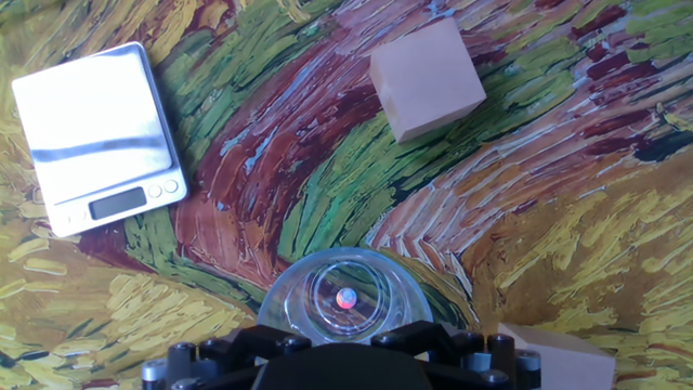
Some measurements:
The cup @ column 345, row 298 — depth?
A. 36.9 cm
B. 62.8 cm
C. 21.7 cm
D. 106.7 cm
A
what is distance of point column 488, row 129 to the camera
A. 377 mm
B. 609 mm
A
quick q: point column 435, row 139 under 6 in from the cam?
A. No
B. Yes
A
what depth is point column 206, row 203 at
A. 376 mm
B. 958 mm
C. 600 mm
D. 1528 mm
A
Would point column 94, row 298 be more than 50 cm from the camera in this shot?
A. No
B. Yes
A
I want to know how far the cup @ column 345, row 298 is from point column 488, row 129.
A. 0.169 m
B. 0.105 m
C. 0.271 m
A
